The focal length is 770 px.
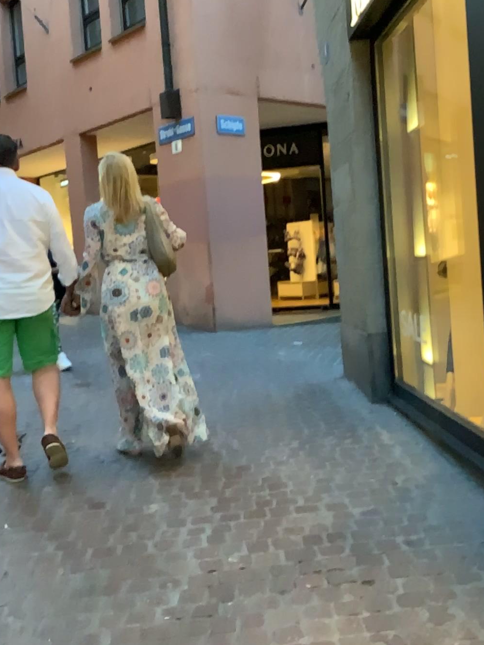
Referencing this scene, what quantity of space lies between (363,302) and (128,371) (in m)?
1.67

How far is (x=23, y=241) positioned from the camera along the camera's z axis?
386 centimetres

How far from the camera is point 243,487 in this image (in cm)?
374

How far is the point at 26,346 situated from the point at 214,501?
4.30 ft

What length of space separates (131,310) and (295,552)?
1677 mm

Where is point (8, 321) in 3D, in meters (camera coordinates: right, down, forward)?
(-1.20, -0.01, 3.97)

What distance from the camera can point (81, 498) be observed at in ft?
12.2

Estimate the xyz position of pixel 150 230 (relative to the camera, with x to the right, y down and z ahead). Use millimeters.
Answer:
(-499, -499, 4167)

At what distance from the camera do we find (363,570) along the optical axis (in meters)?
2.79

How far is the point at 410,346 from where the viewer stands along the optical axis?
182 inches

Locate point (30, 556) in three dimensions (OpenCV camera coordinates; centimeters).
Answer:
(-85, 93, 314)

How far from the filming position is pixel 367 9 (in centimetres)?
424

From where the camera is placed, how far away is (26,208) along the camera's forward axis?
3.89 m

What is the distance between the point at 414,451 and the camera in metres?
4.10

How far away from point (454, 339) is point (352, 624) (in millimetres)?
1654

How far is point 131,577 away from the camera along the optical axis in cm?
288
